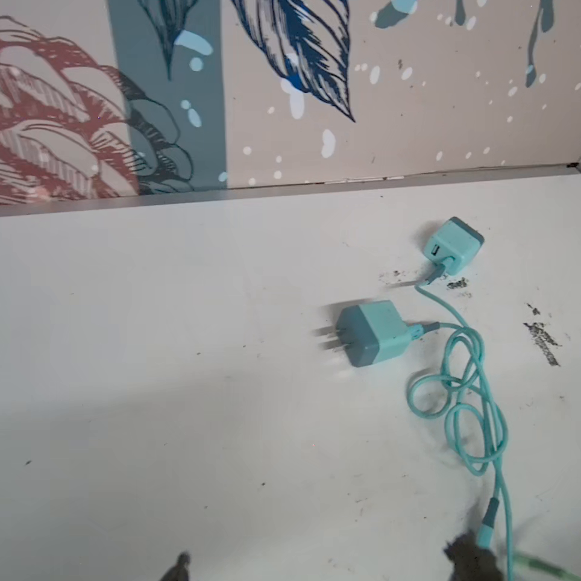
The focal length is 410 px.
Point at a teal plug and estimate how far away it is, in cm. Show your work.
Pixel: (374, 334)
Endpoints: (381, 301), (395, 356)
Size in pixels = √((395 - 381)² + (356 - 301)²) = 57 px
Actual size ≈ 4.2 cm
Distance = focal length × actual size / size in pixels = 410 × 4.2 / 57 = 30.2 cm
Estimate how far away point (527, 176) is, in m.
0.576
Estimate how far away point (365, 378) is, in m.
0.314
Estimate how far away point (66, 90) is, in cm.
32.3
